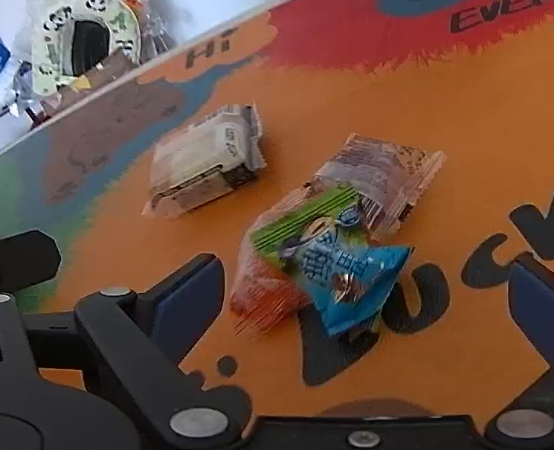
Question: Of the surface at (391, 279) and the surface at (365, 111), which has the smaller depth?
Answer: the surface at (391, 279)

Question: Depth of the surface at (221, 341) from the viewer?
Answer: around 25.6 cm

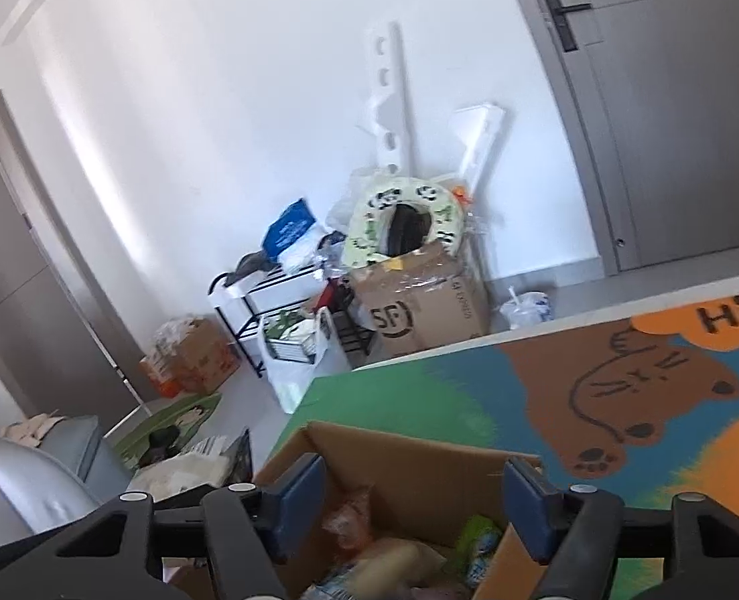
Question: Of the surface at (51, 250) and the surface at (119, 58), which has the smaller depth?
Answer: the surface at (119, 58)

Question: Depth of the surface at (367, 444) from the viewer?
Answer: around 27.0 cm

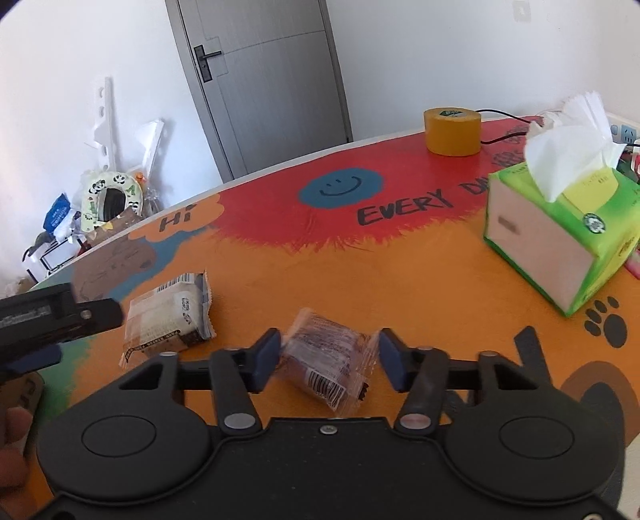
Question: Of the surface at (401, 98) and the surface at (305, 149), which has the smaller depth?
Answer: the surface at (401, 98)

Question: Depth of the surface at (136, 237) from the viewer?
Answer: around 35.7 cm

